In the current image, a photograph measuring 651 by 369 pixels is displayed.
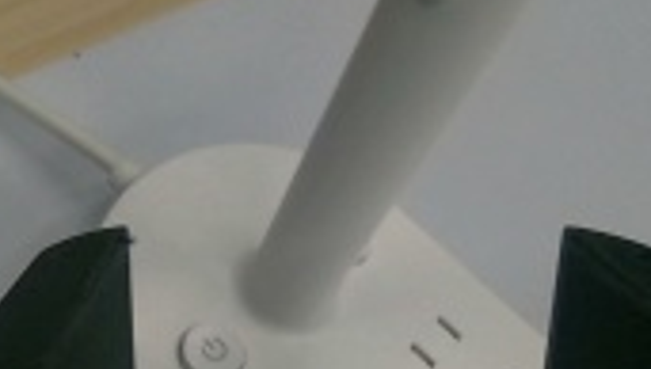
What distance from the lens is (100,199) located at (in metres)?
0.25

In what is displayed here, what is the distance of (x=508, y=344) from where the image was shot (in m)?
0.23

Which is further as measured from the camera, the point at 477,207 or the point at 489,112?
the point at 489,112

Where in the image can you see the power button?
[211, 355]

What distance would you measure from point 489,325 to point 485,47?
111 millimetres

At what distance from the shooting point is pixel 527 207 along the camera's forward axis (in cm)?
31.1

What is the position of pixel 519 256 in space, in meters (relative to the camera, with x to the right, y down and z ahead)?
(0.068, 0.026, 0.294)

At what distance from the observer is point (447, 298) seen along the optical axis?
23.1 centimetres

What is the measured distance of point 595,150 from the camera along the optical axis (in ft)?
1.13

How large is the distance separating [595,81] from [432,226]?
0.13m

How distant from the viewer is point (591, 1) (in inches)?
16.32

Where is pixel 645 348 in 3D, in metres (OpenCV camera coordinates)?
(0.032, 0.017, 0.084)

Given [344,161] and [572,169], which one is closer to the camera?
[344,161]

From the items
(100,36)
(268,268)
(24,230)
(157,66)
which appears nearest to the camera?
(268,268)

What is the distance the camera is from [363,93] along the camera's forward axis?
0.498ft

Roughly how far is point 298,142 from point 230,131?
0.082 feet

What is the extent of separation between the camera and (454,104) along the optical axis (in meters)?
0.15

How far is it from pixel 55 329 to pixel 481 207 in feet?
0.79
